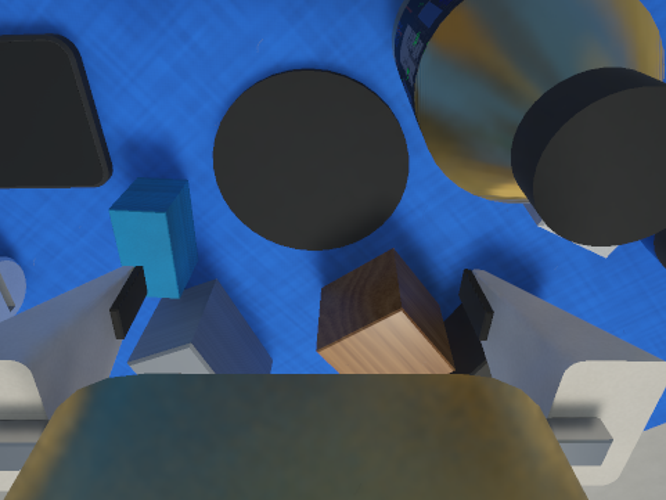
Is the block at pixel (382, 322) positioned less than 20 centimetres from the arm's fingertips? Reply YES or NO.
YES
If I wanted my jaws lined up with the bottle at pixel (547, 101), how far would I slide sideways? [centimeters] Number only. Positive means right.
4.5
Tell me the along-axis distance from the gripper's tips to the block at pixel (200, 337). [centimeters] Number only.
5.8
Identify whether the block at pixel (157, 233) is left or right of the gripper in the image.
left
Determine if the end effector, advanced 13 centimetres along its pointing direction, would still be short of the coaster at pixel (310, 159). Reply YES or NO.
NO
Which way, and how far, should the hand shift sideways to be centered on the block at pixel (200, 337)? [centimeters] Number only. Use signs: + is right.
-5.5
